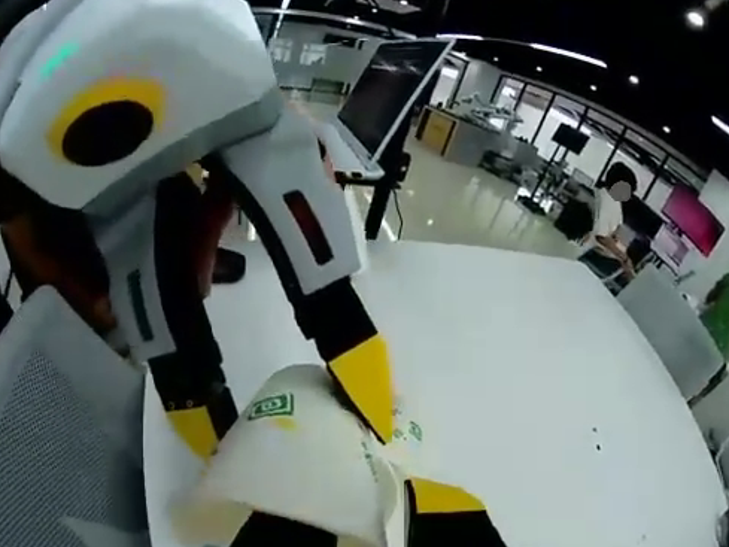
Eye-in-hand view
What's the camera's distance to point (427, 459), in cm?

28.6 centimetres

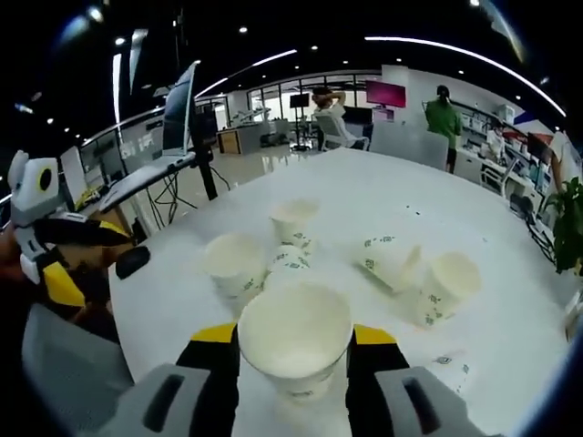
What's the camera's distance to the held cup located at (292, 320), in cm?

9.6 centimetres

